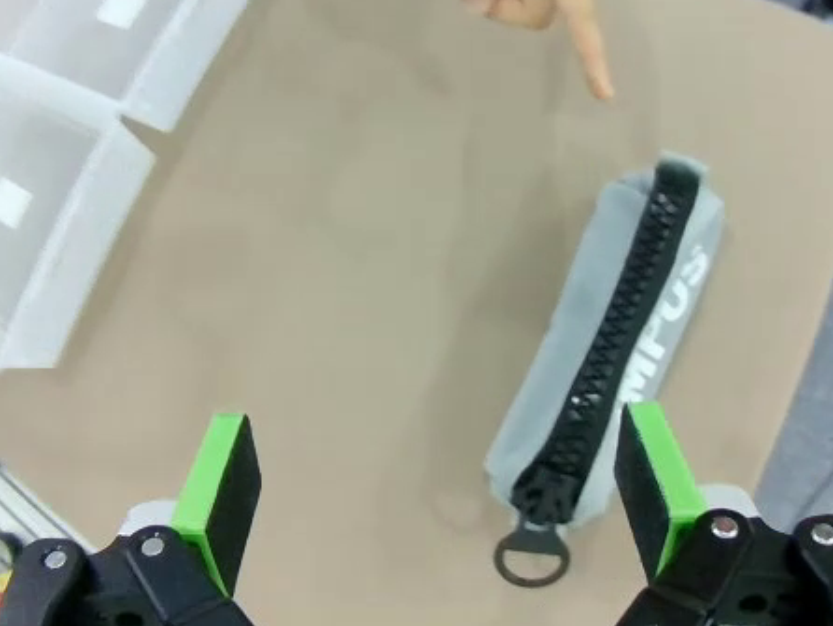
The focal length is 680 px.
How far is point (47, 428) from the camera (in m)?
0.47
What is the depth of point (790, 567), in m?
0.08
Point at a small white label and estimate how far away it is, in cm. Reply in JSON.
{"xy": [8, 200], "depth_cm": 54.0}
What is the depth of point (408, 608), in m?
0.39
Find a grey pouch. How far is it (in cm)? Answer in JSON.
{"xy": [652, 236], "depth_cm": 34.2}
